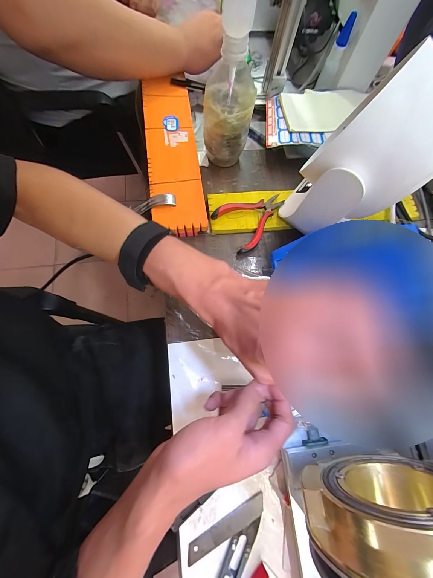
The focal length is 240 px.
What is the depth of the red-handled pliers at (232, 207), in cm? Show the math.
Opposite edges: (210, 218), (284, 201)
Physical size across the line of sight: about 11.7 cm
Size in pixels = sqrt((284 - 210)^2 + (218 - 201)^2) = 76 px
Depth = focal length * physical size / size in pixels = 240 * 11.7 / 76 = 36.9 cm
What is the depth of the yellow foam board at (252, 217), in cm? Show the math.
Opposite edges: (207, 198), (291, 194)
Physical size across the line of sight: about 13.3 cm
Size in pixels = sqrt((291 - 207)^2 + (198 - 194)^2) = 84 px
Depth = focal length * physical size / size in pixels = 240 * 13.3 / 84 = 38.0 cm
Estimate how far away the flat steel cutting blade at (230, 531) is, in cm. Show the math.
Opposite edges: (261, 491), (230, 575)
Physical size across the line of sight: about 10.0 cm
Size in pixels = sqrt((261 - 230)^2 + (575 - 491)^2) = 90 px
Depth = focal length * physical size / size in pixels = 240 * 10.0 / 90 = 26.7 cm
